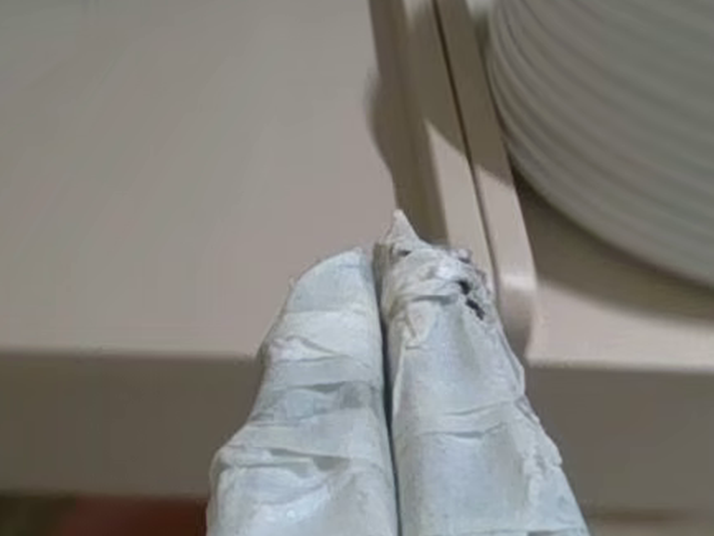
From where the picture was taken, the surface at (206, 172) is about 17.7 in away.
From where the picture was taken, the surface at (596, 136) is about 16.1 in away.
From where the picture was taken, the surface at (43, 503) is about 30.4 in away.
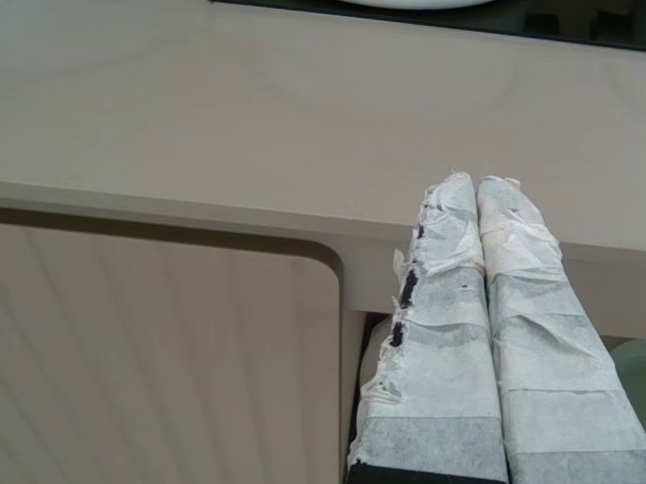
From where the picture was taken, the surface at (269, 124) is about 18.3 in away.
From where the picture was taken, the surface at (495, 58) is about 21.4 in away.
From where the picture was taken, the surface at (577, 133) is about 18.2 in away.
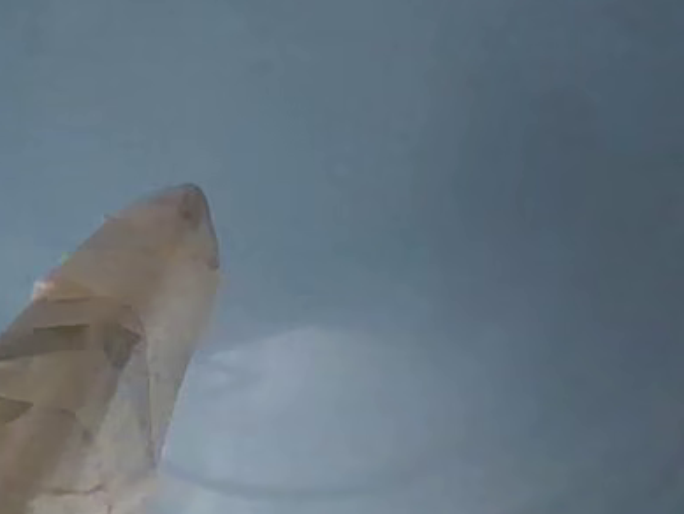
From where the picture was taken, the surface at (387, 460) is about 5.9 in away.
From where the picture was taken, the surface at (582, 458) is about 5.3 in away.
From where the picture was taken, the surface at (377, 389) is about 5.9 in away.
